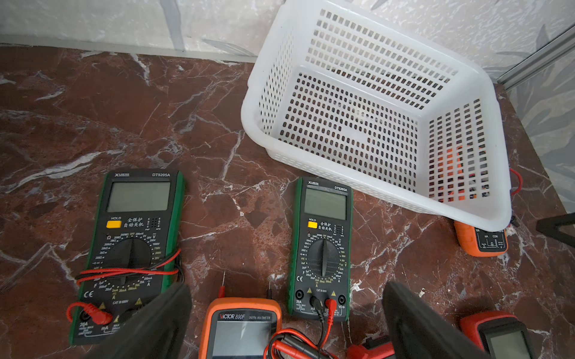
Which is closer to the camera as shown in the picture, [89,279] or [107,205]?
[89,279]

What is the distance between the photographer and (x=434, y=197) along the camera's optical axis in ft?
1.07

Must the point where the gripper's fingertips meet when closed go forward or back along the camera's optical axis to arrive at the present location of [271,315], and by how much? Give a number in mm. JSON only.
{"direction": "forward", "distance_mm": 123}

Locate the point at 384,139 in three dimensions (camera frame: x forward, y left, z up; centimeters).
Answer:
(37.4, -18.2, 6.7)

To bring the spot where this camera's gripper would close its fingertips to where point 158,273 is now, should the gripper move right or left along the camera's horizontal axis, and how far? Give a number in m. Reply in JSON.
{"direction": "left", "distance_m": 0.134}

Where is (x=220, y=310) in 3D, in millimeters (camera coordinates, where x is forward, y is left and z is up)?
(209, 68, -128)

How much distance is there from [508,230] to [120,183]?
637mm

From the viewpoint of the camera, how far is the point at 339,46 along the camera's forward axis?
1.144ft

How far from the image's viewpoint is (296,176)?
1.052ft

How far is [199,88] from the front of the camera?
33.4 cm

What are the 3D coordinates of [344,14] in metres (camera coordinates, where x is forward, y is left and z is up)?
(0.314, -0.091, 0.239)

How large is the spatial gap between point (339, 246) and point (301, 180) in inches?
3.91

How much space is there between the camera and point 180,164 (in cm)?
29.0

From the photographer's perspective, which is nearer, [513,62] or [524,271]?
[524,271]

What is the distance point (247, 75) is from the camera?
362 millimetres

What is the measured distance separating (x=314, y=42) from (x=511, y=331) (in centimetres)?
50.1

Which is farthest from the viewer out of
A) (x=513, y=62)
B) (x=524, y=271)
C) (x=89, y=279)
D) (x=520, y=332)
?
(x=513, y=62)

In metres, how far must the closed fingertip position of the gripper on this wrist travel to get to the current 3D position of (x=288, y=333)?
0.15

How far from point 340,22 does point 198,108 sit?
0.26 meters

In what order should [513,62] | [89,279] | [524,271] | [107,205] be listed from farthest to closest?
1. [513,62]
2. [524,271]
3. [107,205]
4. [89,279]

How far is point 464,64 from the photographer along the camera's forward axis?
33.1 cm

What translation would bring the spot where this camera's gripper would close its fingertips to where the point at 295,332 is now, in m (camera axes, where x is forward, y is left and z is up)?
(0.112, -0.009, -0.098)

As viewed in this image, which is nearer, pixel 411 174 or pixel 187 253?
pixel 187 253

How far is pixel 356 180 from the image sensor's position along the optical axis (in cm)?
21.8

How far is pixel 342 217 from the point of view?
0.949 ft

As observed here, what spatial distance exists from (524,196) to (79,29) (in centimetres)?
86.5

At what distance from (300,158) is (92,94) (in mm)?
324
